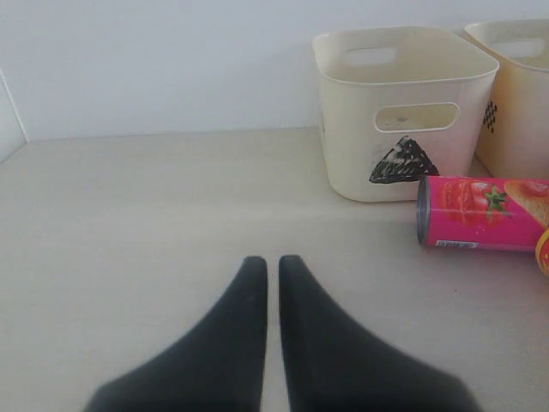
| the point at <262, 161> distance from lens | 60 centimetres |
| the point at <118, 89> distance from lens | 68 centimetres |
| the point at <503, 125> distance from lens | 46 centimetres |
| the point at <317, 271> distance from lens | 40 centimetres |
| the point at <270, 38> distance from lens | 62 centimetres |
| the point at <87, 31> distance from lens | 63 centimetres |
